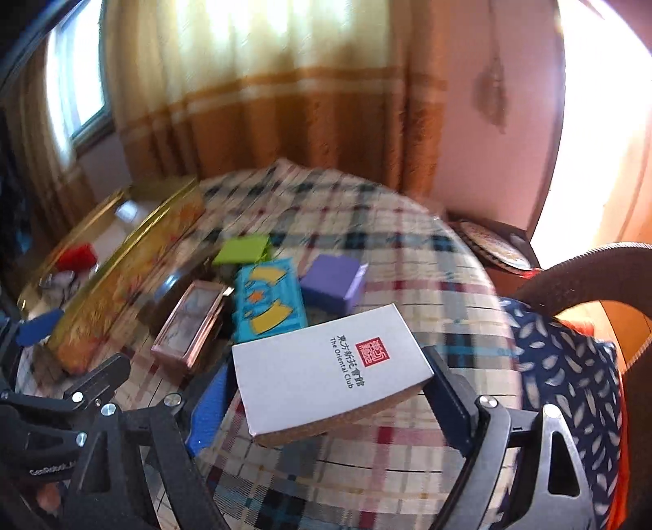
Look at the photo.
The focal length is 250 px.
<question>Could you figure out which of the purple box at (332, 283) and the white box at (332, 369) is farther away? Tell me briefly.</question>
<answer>The purple box, by depth.</answer>
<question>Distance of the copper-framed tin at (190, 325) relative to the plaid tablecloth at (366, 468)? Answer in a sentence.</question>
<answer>My estimate is 5.6 inches.</answer>
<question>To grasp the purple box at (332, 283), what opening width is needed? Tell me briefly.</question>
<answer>Roughly 1.6 inches.</answer>
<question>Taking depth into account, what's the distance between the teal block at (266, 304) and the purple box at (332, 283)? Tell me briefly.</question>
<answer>About 1.9 inches apart.</answer>
